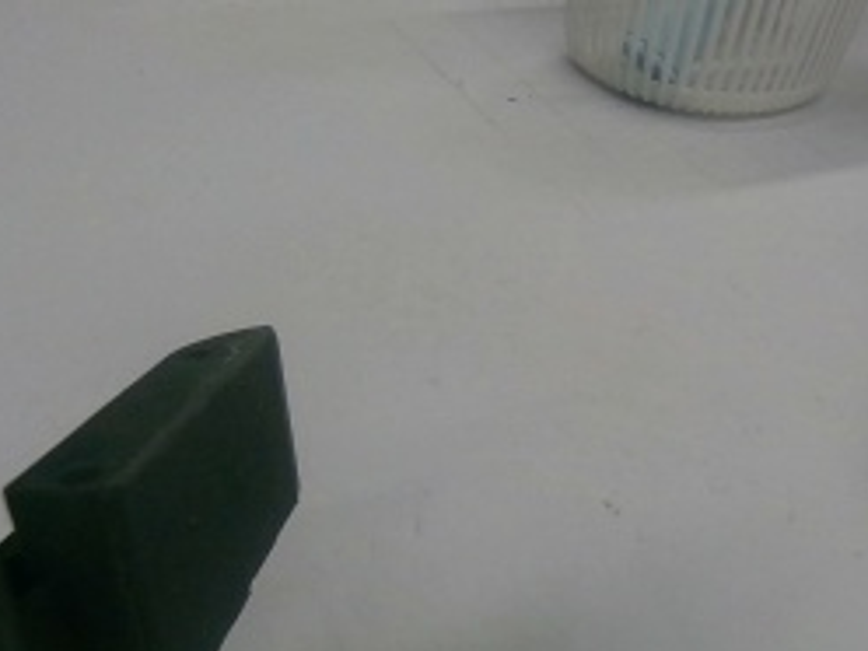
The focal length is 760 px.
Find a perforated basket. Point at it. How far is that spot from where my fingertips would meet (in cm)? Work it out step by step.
Where the fingertips would meet: pixel (583, 387), depth ≈ 10.8 cm
Perforated basket: pixel (705, 57), depth ≈ 29.3 cm
Forward = object depth - fingertip depth = 29.3 - 10.8 = 18.5 cm
Right of the fingertips ≈ 5.5 cm
Down from the fingertips ≈ -13.6 cm
Total distance = sqrt(forward^2 + right^2 + down^2) = sqrt(18.5^2 + 5.5^2 + (-13.6)^2) = 23.6 cm
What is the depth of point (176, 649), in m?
0.072
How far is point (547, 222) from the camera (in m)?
0.246
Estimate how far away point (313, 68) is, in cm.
29.8
